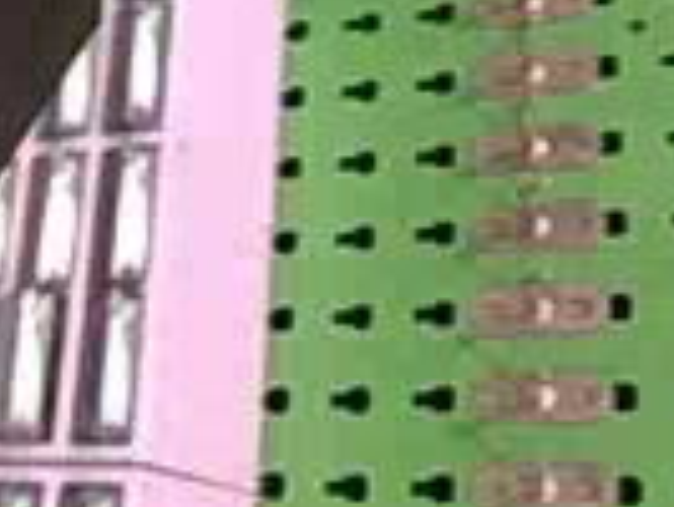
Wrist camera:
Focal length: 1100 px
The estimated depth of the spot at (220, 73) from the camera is 62.5 cm.
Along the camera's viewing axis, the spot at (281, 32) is 72.9 cm out.
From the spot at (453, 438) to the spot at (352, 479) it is 6.6 cm.
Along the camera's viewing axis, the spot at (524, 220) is 64.7 cm out.
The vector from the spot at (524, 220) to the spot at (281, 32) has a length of 21.2 cm.
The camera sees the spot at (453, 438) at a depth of 62.2 cm.
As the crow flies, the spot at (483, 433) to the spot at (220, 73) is 25.2 cm.
